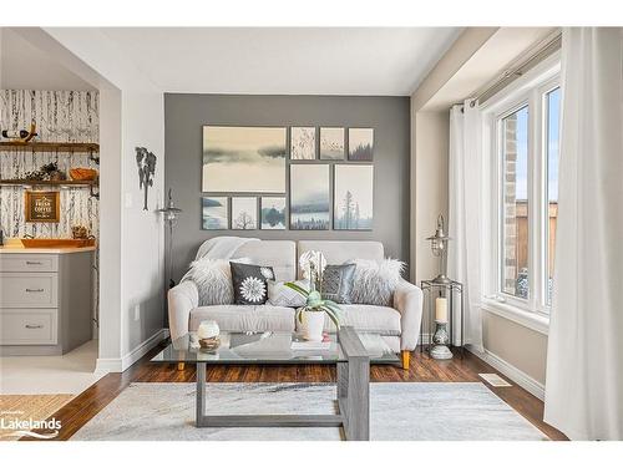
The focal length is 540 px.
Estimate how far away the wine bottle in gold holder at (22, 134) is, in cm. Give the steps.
Opposite edges: (2, 138), (36, 128)
Actual size ≈ 35.2 cm
Size in the image = √((36 - 2)² + (138 - 128)²) = 35 px
Distance = focal length × actual size / size in the image = 540 × 35.2 / 35 = 543.1 cm
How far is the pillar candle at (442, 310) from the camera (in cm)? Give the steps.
Opposite edges: (441, 297), (441, 323)
Actual size ≈ 23.0 cm
Size in the image = 323 - 297 = 26 px
Distance = focal length × actual size / size in the image = 540 × 23.0 / 26 = 477.7 cm
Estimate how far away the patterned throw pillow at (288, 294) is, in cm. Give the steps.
Opposite edges: (268, 295), (309, 293)
Actual size ≈ 33.9 cm
Size in the image = √((309 - 268)² + (295 - 293)²) = 41 px
Distance = focal length × actual size / size in the image = 540 × 33.9 / 41 = 446.5 cm
